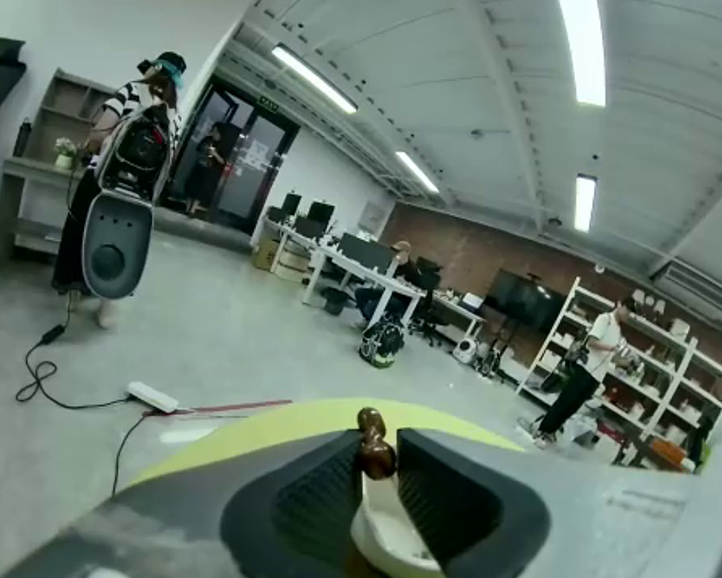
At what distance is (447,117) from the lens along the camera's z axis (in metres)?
2.535

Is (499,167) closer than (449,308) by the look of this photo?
Yes

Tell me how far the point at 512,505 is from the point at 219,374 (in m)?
1.459

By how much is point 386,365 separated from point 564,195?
322.9 centimetres

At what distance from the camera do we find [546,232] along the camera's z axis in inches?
136.57

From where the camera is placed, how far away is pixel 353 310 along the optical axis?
11.522ft

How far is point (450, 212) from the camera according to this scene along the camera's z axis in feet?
15.114

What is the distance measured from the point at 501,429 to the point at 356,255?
2.192m

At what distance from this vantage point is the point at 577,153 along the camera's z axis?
1817mm

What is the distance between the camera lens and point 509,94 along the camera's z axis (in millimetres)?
1588

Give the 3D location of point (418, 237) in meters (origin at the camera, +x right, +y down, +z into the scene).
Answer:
(1.195, -1.096, 4.994)

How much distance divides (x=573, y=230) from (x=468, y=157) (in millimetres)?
2066

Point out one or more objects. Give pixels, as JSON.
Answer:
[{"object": "person", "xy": [570, 379]}]

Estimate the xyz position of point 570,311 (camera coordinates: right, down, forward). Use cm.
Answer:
(299.3, 29.0, 281.5)

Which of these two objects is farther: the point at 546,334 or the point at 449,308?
the point at 449,308

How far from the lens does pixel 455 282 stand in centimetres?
433.1

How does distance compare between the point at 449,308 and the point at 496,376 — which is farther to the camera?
the point at 449,308

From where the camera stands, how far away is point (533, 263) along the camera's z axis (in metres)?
3.557
